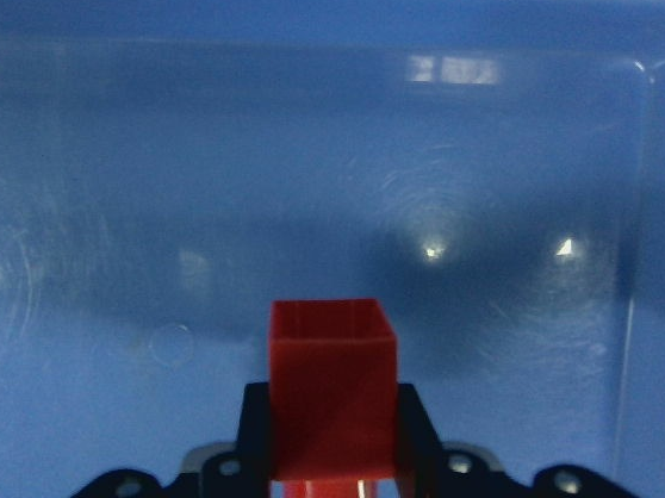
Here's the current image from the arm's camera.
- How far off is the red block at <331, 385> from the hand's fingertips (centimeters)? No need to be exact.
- 2 centimeters
